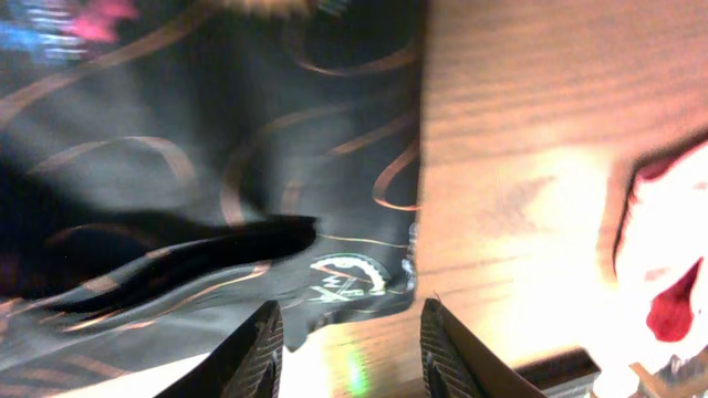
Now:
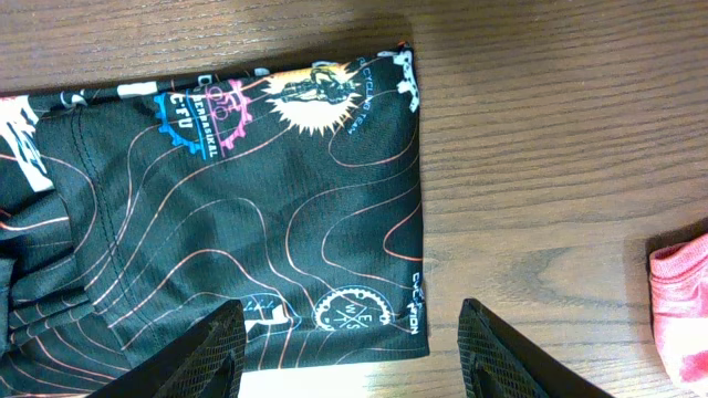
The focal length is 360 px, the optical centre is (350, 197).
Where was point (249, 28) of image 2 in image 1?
out of view
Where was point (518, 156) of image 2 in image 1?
[523, 57]
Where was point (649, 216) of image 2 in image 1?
[645, 132]
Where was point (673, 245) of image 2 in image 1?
[659, 164]
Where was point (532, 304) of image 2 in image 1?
[509, 240]
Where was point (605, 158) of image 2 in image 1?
[620, 60]
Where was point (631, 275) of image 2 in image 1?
[609, 199]
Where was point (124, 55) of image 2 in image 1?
out of view
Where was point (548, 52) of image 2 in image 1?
out of view
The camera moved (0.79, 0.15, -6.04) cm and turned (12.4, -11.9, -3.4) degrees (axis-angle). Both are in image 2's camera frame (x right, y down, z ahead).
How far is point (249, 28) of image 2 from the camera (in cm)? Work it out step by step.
In image 1: out of view, so can't triangulate
Depth by eye ~ 16.0 cm
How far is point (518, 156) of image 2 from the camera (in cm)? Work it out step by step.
In image 1: (523, 57)
Lens distortion: small
Without the rotation = (523, 57) rotated by (-12.4, 11.9, 3.4) degrees = (619, 142)
Parallax in x = 619 - 518 = 101 px
Pixels from centre = 619 - 350 = 269 px
Depth = (focal length * move right - pixels from centre * move ahead) / parallax = (360 * 0.79 - 269 * (-6.04)) / 101 = (284.4 - (-1624.76)) / 101 = 1909.16 / 101 = 18.9 cm
